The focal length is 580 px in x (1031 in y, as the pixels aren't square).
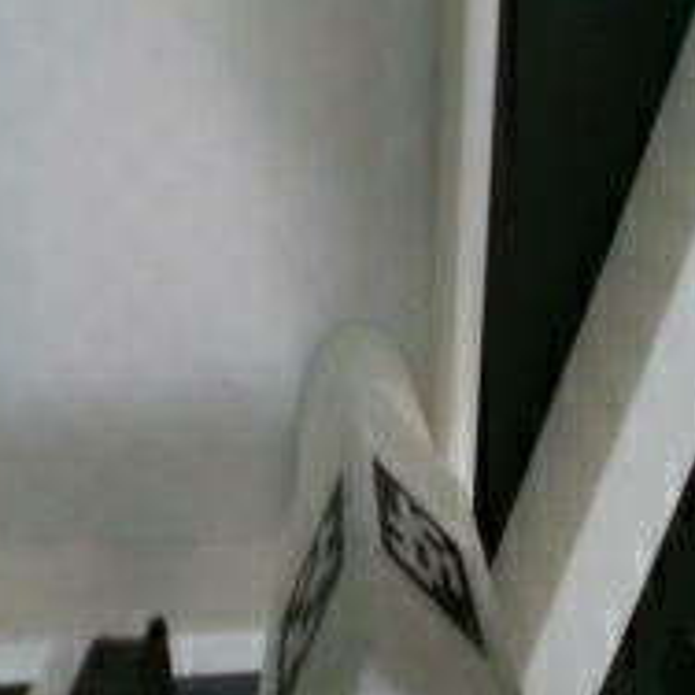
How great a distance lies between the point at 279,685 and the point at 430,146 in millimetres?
94

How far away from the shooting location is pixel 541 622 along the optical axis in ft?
0.488

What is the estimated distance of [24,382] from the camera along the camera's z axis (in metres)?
0.154

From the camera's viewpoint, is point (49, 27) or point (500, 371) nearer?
point (49, 27)

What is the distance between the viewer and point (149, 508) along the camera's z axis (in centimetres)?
16.1

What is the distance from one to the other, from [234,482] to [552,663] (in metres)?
0.089

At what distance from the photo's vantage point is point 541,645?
0.148m

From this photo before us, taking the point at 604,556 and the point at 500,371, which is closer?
the point at 604,556

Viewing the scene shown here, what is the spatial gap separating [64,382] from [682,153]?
0.526ft

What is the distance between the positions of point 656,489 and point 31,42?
0.529 feet

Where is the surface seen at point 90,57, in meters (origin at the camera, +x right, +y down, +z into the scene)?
(-0.060, -0.038, 0.142)

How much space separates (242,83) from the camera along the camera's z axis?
0.478ft

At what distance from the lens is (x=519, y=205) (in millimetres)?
157

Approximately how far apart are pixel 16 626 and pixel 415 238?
11.1cm

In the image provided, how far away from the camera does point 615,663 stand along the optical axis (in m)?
0.183

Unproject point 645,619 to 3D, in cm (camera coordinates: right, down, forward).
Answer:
(9.5, 4.9, 18.1)

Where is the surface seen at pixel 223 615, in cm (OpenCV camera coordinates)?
(-3.0, 3.6, 14.2)

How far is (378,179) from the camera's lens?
0.152m

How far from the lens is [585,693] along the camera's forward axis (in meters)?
0.150

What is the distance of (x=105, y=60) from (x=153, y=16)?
13mm
